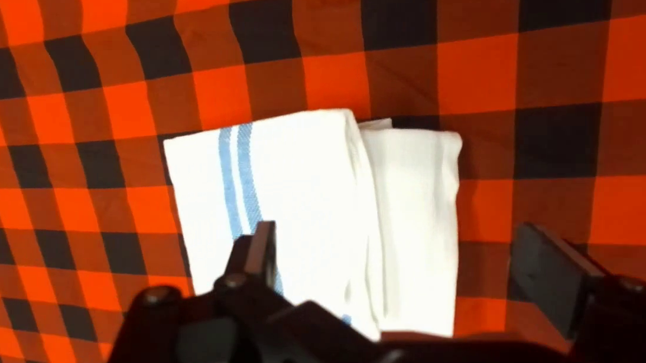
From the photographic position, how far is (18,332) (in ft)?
1.529

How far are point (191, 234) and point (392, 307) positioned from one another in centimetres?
15.3

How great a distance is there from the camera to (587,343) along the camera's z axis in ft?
0.290

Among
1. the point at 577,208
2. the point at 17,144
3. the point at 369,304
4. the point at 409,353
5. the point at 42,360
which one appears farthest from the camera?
the point at 42,360

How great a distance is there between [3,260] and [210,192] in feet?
0.960

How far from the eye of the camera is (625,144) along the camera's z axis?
23.5cm

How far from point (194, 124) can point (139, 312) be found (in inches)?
9.03

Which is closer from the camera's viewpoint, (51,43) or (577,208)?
(577,208)

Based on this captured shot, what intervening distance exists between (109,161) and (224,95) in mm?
125

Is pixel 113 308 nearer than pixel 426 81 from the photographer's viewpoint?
No

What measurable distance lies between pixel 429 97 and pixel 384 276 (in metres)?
0.115

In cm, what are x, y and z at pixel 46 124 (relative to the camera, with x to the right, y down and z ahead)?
(-22.9, -4.7, 35.5)

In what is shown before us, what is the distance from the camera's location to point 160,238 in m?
0.359

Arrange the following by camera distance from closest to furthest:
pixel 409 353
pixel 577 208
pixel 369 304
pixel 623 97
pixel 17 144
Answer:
pixel 409 353, pixel 623 97, pixel 577 208, pixel 369 304, pixel 17 144

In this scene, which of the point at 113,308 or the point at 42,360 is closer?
the point at 113,308

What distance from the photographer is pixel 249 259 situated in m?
0.130

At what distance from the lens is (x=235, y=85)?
292 millimetres

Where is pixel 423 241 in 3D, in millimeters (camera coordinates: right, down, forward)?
(62, 37, 269)

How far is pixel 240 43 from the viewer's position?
281 millimetres

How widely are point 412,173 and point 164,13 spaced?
0.641ft

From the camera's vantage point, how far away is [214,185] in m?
0.294

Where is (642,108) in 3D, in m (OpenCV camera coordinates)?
(0.163, -0.038, 0.228)

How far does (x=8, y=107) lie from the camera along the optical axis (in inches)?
14.23
